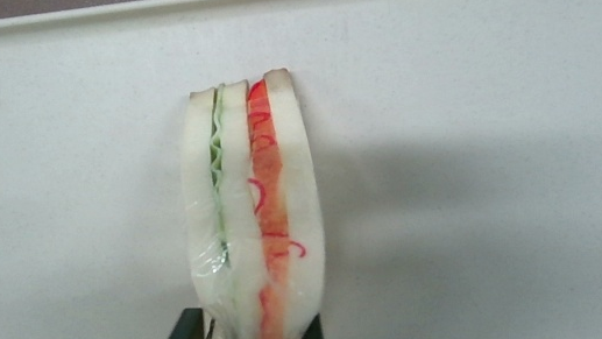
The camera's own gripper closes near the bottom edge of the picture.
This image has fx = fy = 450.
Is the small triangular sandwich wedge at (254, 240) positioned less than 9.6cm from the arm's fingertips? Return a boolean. True
